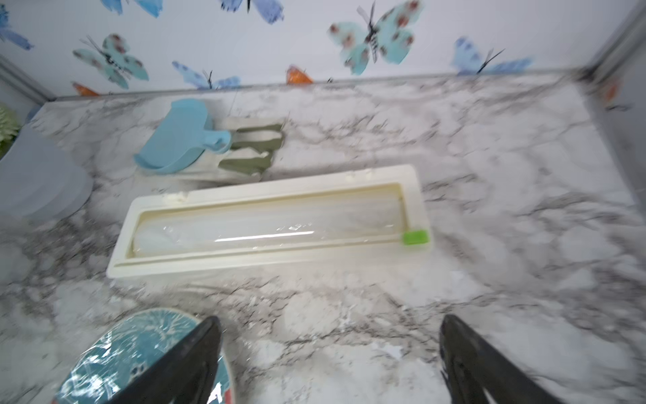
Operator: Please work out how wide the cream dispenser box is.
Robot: Roughly 8.9 cm.
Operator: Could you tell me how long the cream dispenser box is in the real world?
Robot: Roughly 33.7 cm.
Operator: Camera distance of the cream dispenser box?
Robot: Roughly 25.4 cm.
